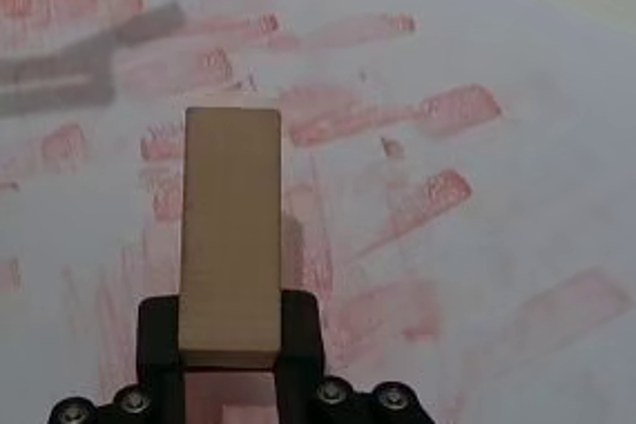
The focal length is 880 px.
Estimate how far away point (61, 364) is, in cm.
21.0
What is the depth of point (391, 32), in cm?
23.9
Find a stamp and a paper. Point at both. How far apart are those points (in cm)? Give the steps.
Stamp: pixel (233, 228), depth ~ 16.4 cm
Paper: pixel (563, 166), depth ~ 21.7 cm
Offset in the image plane ~ 8.4 cm
Depth offset = 21.7 - 16.4 = 5.3 cm
Distance = sqrt(offset in the image plane**2 + depth offset**2) = sqrt(8.4**2 + 5.3**2) = 9.9 cm
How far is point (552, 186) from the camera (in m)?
0.215
